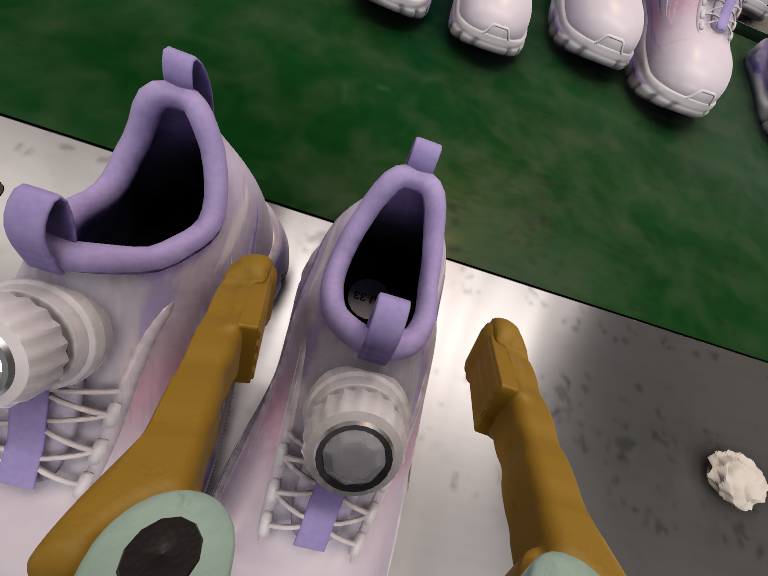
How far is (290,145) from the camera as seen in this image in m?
0.26

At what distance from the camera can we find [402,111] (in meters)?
0.30

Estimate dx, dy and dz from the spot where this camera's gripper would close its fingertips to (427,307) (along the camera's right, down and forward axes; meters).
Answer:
(0.019, -0.005, -0.004)

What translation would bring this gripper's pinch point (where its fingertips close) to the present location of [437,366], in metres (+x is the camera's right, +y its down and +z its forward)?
(0.037, 0.038, 0.084)

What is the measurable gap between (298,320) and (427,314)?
54 mm

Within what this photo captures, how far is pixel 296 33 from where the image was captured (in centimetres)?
31.3

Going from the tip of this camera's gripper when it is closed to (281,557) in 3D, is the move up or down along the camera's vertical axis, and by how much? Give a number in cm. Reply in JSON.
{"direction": "down", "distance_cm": 8.2}

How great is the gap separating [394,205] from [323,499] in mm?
124

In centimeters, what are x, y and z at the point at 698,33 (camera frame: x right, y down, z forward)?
(33.3, -27.0, 35.6)

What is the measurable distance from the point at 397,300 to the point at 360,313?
0.296 ft

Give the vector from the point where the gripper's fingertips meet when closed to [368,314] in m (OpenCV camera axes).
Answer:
(-0.006, 0.002, 0.048)

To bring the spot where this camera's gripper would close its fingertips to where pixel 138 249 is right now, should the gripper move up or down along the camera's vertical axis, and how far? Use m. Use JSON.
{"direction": "up", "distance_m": 0.025}

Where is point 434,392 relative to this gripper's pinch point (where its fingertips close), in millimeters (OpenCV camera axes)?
(34, 53, 77)

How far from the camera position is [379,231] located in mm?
191

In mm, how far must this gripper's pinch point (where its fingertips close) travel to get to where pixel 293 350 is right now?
36

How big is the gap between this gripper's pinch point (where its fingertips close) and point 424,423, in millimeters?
102

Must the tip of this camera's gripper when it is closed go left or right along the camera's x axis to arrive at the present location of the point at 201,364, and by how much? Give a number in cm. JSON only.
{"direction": "left", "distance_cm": 4.0}

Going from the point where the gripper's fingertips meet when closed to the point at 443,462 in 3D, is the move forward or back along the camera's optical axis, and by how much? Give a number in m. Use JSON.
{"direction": "forward", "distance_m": 0.063}

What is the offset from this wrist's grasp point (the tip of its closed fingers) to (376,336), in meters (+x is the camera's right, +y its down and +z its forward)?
(0.000, 0.001, -0.041)

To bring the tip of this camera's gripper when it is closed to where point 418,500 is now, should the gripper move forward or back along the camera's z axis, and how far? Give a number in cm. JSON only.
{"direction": "forward", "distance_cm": 5.3}
